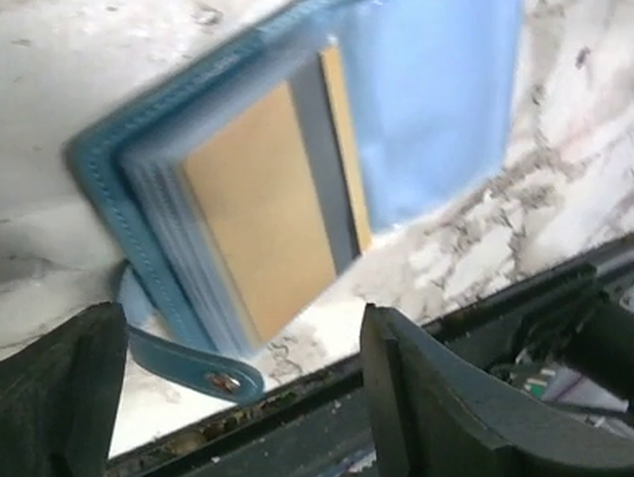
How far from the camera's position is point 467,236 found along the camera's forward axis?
318 mm

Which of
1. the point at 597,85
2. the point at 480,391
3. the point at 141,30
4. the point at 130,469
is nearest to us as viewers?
the point at 480,391

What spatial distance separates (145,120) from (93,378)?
0.205 ft

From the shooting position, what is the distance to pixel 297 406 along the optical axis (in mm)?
301

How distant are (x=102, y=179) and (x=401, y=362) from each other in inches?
3.29

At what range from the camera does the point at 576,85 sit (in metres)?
0.31

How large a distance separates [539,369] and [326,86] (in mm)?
389

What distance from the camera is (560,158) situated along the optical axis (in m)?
0.35

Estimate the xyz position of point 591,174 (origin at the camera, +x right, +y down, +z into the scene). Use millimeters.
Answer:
(163, -38, 392)

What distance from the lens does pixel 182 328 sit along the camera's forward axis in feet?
0.64

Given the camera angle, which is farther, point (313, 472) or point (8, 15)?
point (313, 472)

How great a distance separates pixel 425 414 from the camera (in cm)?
10.2

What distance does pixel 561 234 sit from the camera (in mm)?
414

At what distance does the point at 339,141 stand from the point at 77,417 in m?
0.11

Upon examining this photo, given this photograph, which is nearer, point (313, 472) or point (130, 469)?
point (130, 469)

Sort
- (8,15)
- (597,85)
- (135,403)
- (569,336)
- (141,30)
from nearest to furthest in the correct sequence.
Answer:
(8,15)
(141,30)
(135,403)
(597,85)
(569,336)

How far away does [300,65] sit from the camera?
0.16 metres

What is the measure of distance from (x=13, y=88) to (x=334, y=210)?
10.6 cm

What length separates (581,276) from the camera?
1.607 feet

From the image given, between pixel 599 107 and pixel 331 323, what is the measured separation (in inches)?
7.65

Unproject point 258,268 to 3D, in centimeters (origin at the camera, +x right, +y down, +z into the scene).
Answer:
(-1.8, 0.9, 19.2)

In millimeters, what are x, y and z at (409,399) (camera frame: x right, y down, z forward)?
(16, 29, 114)

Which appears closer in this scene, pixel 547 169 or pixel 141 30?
pixel 141 30
